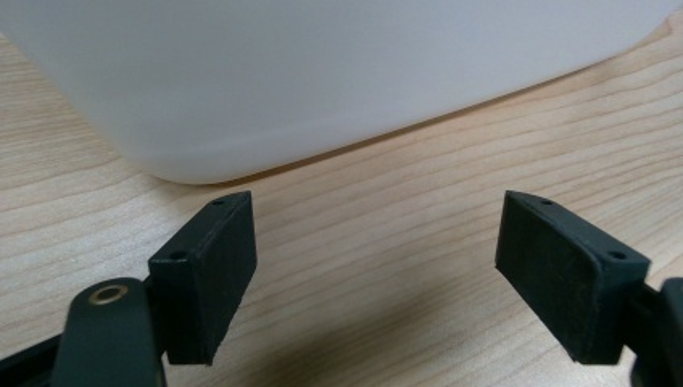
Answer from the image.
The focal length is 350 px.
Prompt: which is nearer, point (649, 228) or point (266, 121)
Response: point (266, 121)

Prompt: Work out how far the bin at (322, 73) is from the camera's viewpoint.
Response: 8.9cm

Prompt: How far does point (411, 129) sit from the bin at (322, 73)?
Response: 6.9cm

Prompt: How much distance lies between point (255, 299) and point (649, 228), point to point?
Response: 15.3cm

